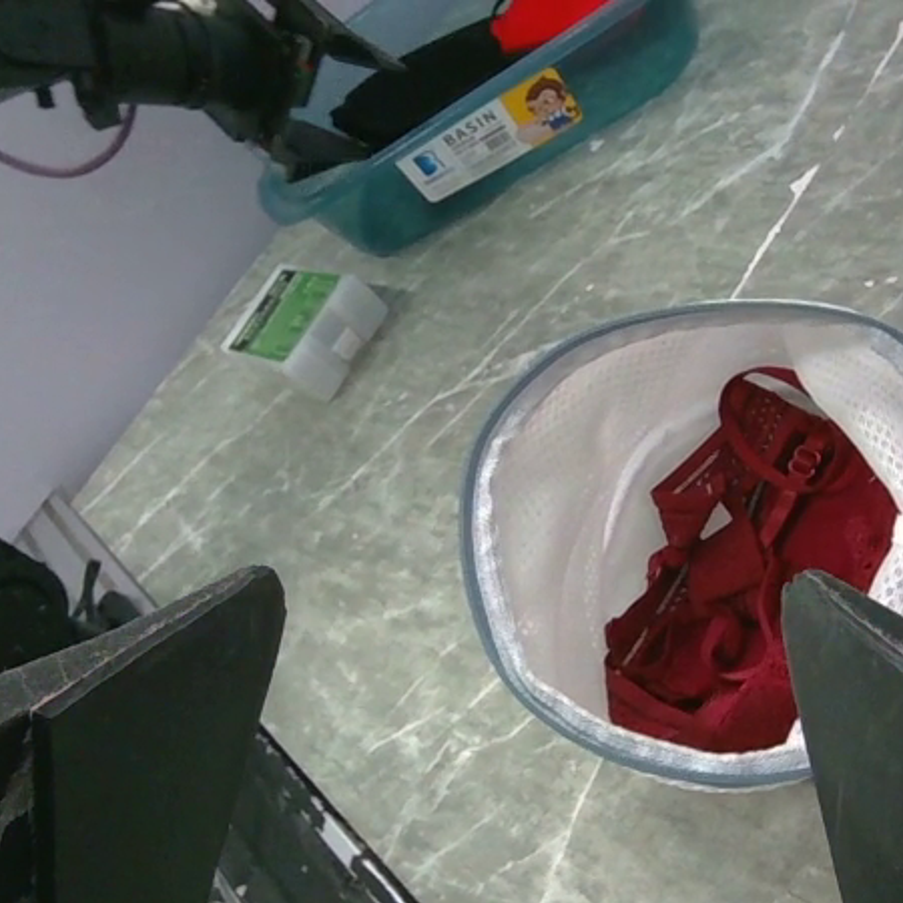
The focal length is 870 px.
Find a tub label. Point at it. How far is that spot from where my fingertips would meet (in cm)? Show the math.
Where the fingertips would meet: at (532, 587), depth: about 14.9 cm
Tub label: at (528, 115), depth: about 57.7 cm
Ahead = object depth - fingertip depth = 57.7 - 14.9 = 42.8 cm
Right of the fingertips: about -1.9 cm
Down from the fingertips: about -25.9 cm
Straight-line distance = sqrt(ahead^2 + right^2 + down^2) = sqrt(42.8^2 + (-1.9)^2 + (-25.9)^2) = 50.1 cm
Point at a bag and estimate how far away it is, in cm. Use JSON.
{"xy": [777, 472], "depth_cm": 36.2}
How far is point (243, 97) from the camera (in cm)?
55.5
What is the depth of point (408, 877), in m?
0.40
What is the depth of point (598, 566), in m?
0.36
